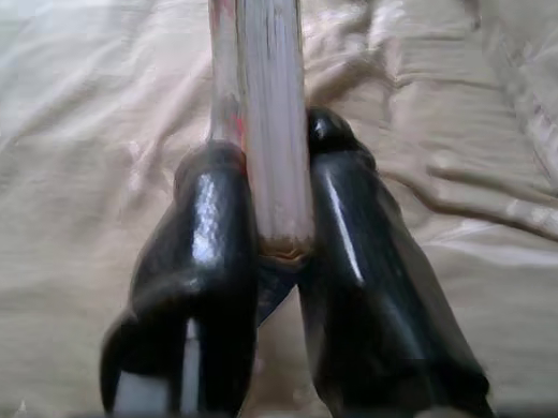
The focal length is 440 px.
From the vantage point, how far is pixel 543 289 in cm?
32.4

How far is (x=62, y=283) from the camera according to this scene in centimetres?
32.1

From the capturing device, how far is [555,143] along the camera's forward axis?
1.248ft

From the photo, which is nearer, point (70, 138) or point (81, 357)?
point (81, 357)

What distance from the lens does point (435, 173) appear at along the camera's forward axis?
0.391 metres

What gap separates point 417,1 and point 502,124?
0.737 feet

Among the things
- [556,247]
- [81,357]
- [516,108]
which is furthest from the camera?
[516,108]

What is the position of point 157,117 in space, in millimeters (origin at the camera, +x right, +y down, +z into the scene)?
(-122, -91, 423)

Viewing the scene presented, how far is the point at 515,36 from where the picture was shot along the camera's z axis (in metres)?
0.443

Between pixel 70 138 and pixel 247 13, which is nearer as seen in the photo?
pixel 247 13

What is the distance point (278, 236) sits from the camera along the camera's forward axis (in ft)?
0.226

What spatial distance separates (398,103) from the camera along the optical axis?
455mm

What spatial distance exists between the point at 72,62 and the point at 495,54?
1.538 ft

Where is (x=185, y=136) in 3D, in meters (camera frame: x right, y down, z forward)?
(-0.091, -0.069, 0.407)

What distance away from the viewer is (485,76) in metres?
0.475

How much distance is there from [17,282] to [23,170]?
11.5cm

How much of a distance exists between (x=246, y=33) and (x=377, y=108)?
0.394 m

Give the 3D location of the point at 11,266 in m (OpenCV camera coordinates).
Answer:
(-0.213, 0.045, 0.327)

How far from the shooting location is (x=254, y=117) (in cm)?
7.3

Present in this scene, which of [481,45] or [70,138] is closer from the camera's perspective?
[70,138]

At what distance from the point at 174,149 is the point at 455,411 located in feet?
1.200

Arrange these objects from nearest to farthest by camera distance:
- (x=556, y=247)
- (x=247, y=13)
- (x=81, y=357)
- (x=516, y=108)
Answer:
1. (x=247, y=13)
2. (x=81, y=357)
3. (x=556, y=247)
4. (x=516, y=108)

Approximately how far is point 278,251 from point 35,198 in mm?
363
